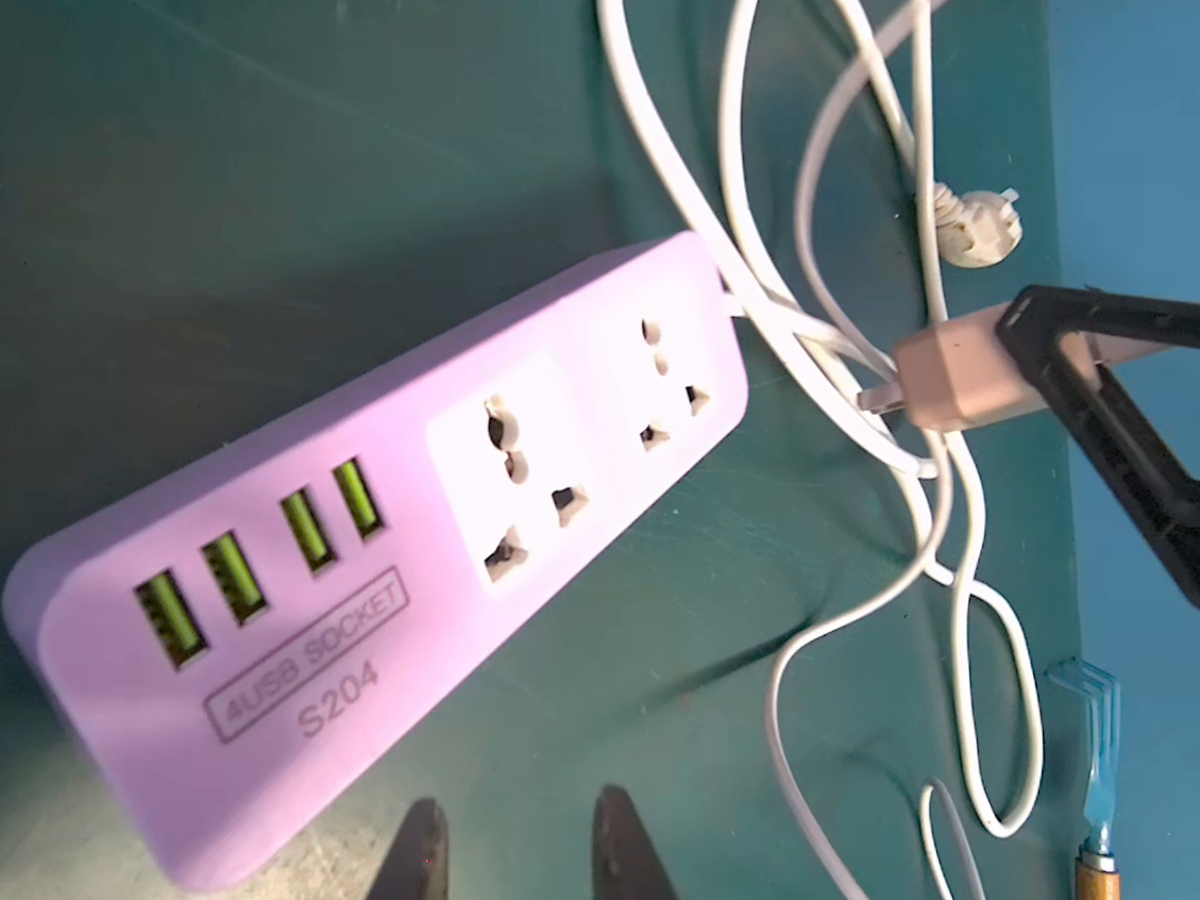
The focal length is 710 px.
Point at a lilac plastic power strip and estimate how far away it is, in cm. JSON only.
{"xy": [398, 548], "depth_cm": 11.7}
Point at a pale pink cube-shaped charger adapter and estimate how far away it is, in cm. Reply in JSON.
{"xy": [959, 379], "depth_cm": 21.3}
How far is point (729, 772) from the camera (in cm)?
22.5
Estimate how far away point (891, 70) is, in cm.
32.0
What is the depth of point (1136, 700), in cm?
49.4
